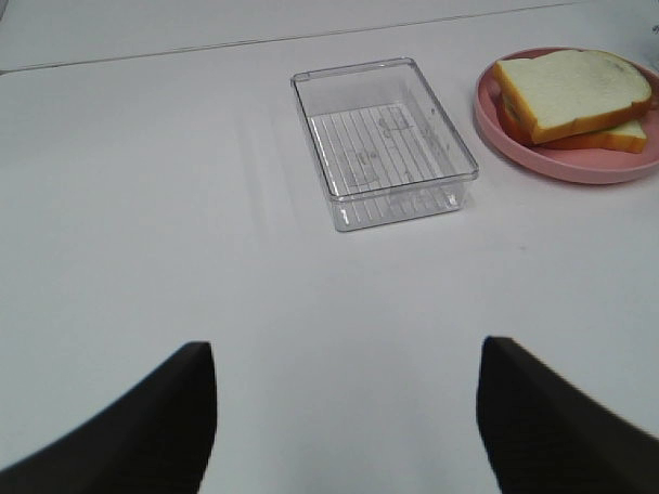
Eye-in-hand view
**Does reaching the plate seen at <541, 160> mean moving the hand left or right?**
Looks like right.

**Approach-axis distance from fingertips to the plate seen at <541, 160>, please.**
Something like 0.394 m.

